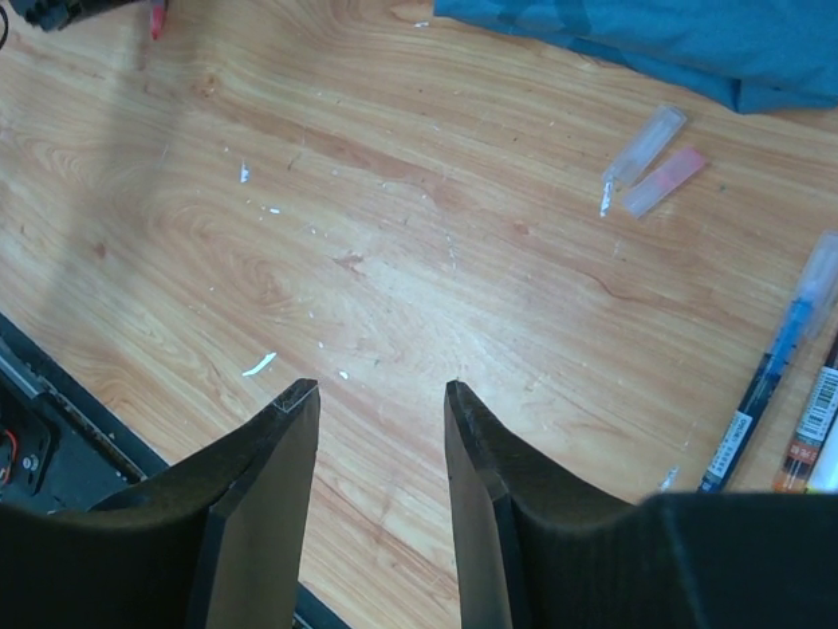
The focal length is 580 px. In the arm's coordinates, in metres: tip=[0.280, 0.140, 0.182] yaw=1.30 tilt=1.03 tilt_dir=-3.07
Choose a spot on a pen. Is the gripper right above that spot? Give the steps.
Pen: at (834, 251)
Where the gripper would land: (556, 378)
Error right in the picture: about 0.119 m
Error up in the picture: about 0.054 m
Picture right, in the arm's axes = (cos(yaw), sin(yaw)) = (cos(1.30), sin(1.30)) = (0.267, 0.964)
Picture up, in the arm's axes = (-sin(yaw), cos(yaw)) = (-0.964, 0.267)
Move = error right * picture right + error up * picture up = 0.119 * (0.267, 0.964) + 0.054 * (-0.964, 0.267) = (-0.020, 0.129) m
New position = tip + move = (0.280, 0.140) + (-0.020, 0.129) = (0.260, 0.269) m
Distance to move = sqrt((-0.020)^2 + 0.129^2) = 0.131 m
Lined up (within 0.02 m)? 0.131 >= 0.02, so no
